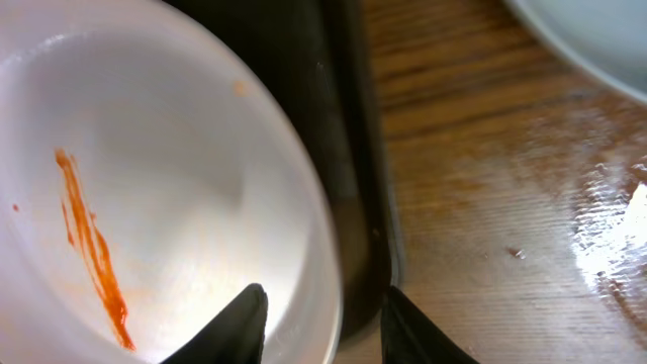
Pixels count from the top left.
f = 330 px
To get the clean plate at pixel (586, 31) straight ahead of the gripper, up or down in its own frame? Up.
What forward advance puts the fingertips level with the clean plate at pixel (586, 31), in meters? Approximately 0.026 meters.
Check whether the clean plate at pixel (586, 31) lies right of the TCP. yes
